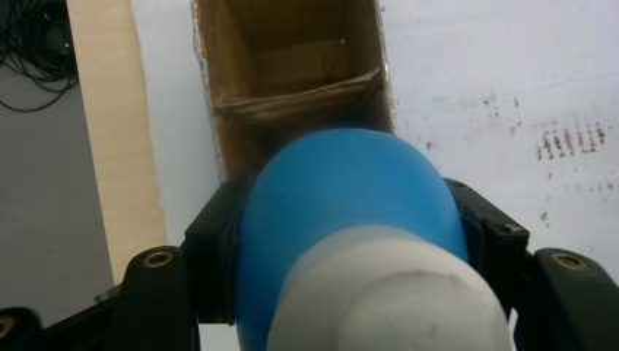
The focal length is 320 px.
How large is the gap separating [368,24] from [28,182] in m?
1.389

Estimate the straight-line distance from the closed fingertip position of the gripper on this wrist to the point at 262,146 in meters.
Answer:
0.176

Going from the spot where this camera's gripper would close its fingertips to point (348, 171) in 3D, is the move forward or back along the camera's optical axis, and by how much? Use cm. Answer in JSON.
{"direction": "back", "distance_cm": 3.3}

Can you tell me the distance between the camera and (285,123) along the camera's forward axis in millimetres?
280

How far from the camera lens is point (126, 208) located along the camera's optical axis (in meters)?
0.383

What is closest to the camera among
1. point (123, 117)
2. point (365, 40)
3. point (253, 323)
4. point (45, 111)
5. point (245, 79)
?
point (253, 323)

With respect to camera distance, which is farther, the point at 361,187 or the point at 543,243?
the point at 543,243

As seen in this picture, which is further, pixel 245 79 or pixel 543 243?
pixel 543 243

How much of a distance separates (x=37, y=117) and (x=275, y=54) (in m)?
1.199

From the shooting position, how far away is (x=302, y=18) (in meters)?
0.286

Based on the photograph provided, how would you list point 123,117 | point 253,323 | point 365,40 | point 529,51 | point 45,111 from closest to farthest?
point 253,323 < point 365,40 < point 529,51 < point 123,117 < point 45,111

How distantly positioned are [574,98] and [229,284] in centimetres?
41.3

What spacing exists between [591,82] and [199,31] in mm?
395

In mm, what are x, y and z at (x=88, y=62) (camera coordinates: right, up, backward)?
(-271, 139, -384)

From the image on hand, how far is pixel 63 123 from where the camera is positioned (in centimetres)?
110.1

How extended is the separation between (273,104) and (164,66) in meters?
0.227

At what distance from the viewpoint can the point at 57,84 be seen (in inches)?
43.29

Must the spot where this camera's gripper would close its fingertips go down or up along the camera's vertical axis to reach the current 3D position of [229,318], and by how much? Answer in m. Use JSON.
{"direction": "down", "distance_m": 0.028}

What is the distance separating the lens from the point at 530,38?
1.107ft

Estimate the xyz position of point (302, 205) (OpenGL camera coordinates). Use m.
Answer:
(-0.002, -0.007, -0.077)

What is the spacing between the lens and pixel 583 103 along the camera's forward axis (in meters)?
0.336

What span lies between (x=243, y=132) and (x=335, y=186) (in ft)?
0.552

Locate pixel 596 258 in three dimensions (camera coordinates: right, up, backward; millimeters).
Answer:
(308, -88, -339)

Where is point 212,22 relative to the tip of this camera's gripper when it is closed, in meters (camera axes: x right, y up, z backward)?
(-0.074, 0.108, -0.094)

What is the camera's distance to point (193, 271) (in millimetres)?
76

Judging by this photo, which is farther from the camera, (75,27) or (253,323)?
(75,27)

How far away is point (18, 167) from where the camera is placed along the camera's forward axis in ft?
3.660
